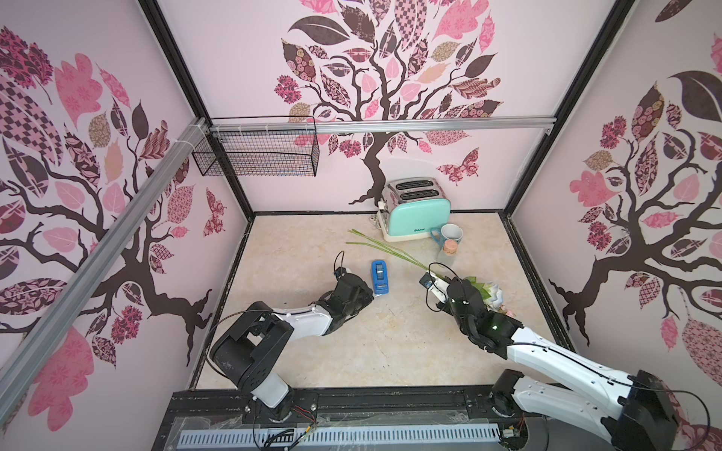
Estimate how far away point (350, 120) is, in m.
0.950
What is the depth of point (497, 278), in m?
1.022
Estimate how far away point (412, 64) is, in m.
0.816
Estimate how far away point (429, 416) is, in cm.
74.3
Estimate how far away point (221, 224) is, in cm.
104.9
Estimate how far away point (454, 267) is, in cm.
105.0
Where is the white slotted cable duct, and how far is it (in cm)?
(472, 432), 71.8 cm
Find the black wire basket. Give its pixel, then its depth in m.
(247, 148), 0.963 m
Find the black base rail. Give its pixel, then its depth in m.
(464, 405), 0.754 m
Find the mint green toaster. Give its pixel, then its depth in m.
(409, 208), 1.004 m
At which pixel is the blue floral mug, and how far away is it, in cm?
(452, 231), 105.8 cm
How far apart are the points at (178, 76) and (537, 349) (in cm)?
114.3
